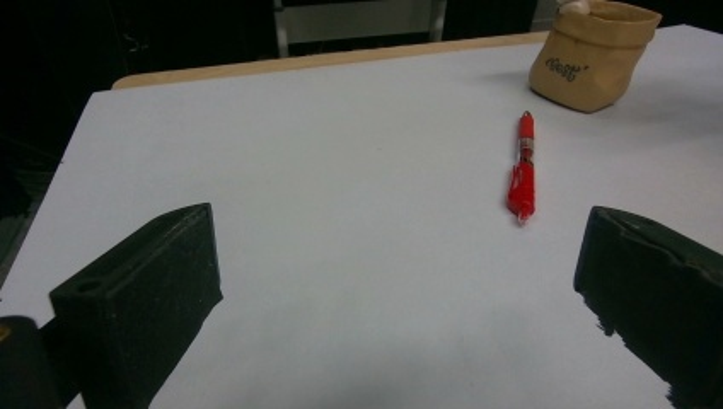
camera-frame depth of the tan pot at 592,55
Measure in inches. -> ~12.2 inches
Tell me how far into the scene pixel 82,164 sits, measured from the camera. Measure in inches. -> ~10.5 inches
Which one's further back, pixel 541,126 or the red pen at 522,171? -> pixel 541,126
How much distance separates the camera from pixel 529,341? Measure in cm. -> ~16.4 centimetres
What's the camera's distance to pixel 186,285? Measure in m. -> ~0.075 metres
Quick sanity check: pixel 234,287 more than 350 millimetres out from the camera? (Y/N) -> N
